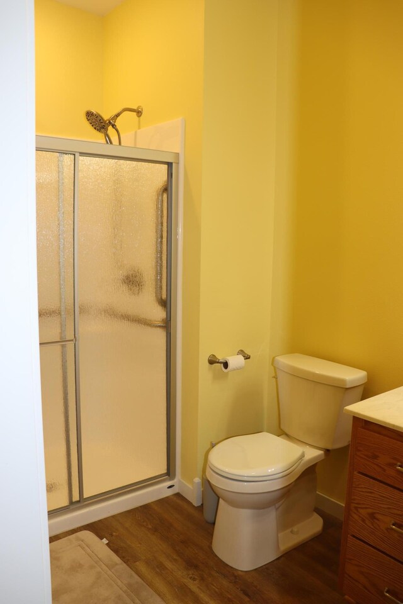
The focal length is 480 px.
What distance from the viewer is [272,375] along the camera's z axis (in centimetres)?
275

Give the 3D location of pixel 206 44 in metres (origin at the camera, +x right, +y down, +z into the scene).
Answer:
(0.02, -1.22, 2.27)

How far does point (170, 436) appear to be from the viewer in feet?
8.68

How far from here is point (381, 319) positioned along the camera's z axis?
218 cm

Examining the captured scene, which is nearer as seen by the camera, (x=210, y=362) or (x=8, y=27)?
(x=8, y=27)

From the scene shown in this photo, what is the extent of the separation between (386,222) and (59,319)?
1.55 m

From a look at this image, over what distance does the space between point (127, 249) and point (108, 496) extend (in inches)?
50.2

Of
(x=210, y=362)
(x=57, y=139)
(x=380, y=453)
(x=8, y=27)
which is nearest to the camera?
(x=8, y=27)

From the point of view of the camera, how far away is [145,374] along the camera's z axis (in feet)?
8.34

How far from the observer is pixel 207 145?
2.35 meters

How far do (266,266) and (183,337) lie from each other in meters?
0.62

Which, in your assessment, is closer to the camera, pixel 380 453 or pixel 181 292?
pixel 380 453

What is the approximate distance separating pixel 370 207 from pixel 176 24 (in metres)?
1.36

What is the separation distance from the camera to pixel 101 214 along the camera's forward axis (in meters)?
2.30

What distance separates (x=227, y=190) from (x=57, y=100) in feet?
4.67

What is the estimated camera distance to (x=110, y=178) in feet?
7.57

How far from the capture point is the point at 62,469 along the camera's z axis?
230 cm

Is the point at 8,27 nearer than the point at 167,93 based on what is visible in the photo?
Yes

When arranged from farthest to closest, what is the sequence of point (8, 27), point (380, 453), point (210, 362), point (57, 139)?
point (210, 362) → point (57, 139) → point (380, 453) → point (8, 27)

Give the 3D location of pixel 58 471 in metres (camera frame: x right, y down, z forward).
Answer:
(-0.68, 0.81, 2.29)

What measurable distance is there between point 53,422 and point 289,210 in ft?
5.34

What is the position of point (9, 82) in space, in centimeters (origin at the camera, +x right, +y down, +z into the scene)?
(-26, -29, 64)

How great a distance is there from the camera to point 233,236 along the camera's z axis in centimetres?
253
